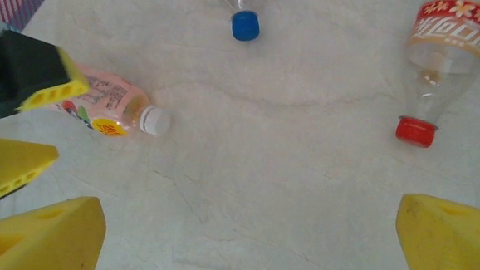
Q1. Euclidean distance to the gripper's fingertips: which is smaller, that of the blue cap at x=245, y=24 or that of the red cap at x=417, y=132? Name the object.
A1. red cap

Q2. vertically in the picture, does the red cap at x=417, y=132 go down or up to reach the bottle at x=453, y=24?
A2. up

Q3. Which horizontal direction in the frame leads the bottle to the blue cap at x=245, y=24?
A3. left

